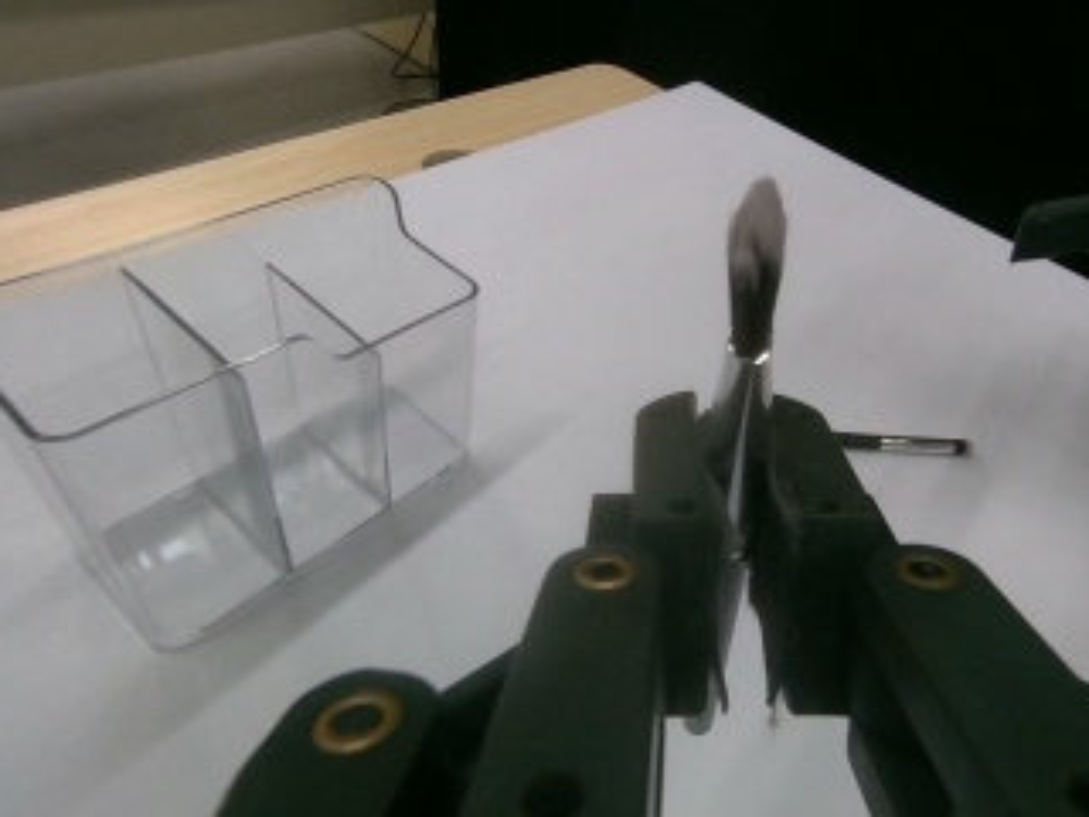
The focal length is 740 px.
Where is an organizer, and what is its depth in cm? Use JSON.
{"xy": [219, 372], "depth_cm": 18.2}
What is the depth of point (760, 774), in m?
0.241
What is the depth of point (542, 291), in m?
0.395
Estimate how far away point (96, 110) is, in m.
1.516
